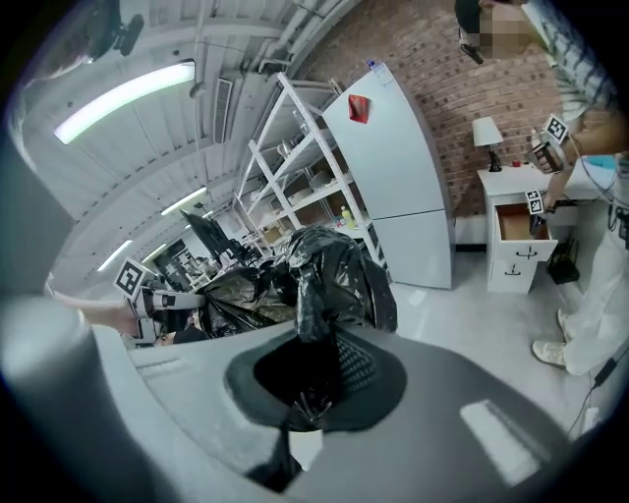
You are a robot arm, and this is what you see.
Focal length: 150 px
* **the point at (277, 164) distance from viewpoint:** 2.441 meters
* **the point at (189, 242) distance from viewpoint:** 5.082 meters
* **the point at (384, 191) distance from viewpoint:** 0.897 meters
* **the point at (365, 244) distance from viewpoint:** 1.349 meters
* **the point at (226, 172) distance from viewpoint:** 3.786 meters
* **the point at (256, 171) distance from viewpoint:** 2.197 meters
